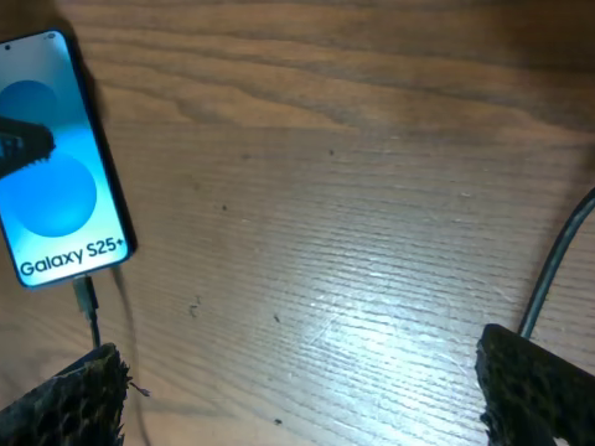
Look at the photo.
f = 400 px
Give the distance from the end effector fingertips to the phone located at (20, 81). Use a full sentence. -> From the end effector fingertips to the phone it is 26.4 cm.
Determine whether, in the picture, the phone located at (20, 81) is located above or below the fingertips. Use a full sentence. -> In the picture, the phone located at (20, 81) is above the fingertips.
